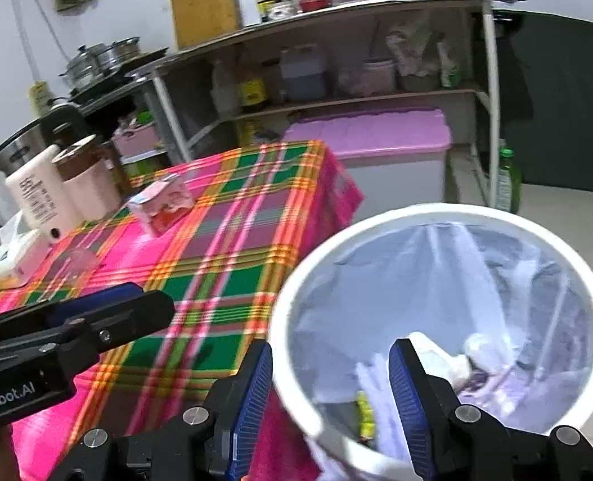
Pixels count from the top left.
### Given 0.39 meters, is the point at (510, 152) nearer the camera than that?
no

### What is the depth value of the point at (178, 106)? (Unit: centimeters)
Somewhere near 110.4 centimeters.

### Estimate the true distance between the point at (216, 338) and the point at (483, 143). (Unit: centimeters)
Best guess: 124.7 centimeters.

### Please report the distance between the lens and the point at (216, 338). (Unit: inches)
Its depth is about 10.0 inches.

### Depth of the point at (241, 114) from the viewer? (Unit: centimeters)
Its depth is about 128.1 centimeters.

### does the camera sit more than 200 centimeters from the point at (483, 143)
no

